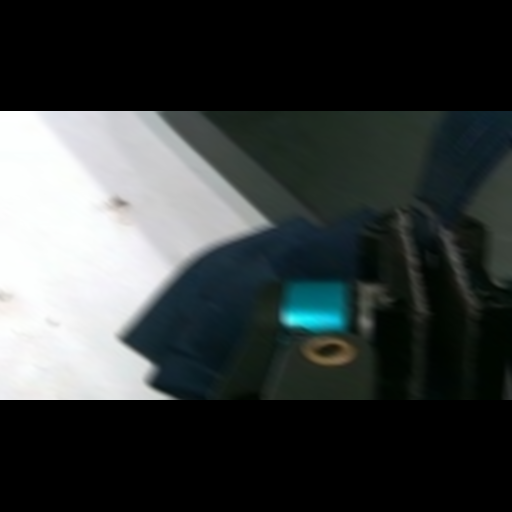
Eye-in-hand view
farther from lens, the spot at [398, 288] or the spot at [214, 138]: spot at [214, 138]
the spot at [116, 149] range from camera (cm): 24.8
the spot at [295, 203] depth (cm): 18.9
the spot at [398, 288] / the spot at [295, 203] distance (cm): 11.0
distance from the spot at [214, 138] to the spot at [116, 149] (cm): 5.2
